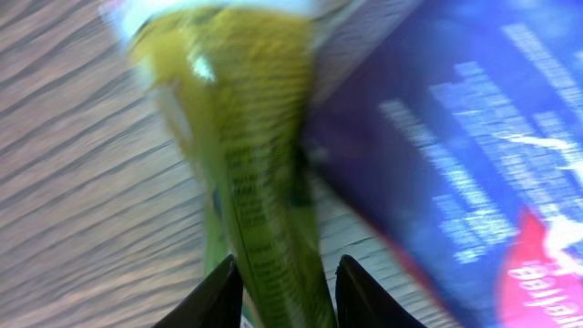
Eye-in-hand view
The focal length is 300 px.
How close are the fingertips to the purple pack, distance-wise? [millimetres] Answer: The fingertips are 80 millimeters from the purple pack.
